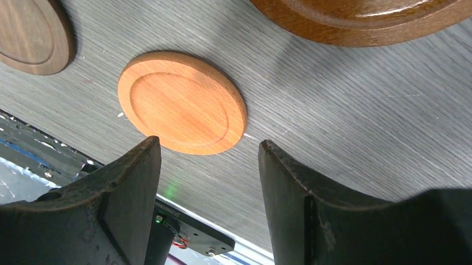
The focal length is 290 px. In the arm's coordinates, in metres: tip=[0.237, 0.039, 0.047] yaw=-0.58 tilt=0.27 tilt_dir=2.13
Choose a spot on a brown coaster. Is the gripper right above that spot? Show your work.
Brown coaster: at (181, 102)
Where the gripper would land: (223, 100)
Offset right in the image ~ -0.028 m
Offset up in the image ~ -0.009 m
Image right, in the arm's axes = (cos(yaw), sin(yaw)) = (cos(-0.58), sin(-0.58)) = (0.836, -0.548)
Image up, in the arm's axes = (-sin(yaw), cos(yaw)) = (0.548, 0.836)
Move = offset right * image right + offset up * image up = -0.028 * (0.836, -0.548) + (-0.009) * (0.548, 0.836) = (-0.028, 0.008) m
Target = tip + move = (0.237, 0.039) + (-0.028, 0.008) = (0.209, 0.047) m
Length of the move = sqrt((-0.028)**2 + 0.008**2) = 0.029 m
Lined up (within 0.02 m)? 0.029 >= 0.02, so no
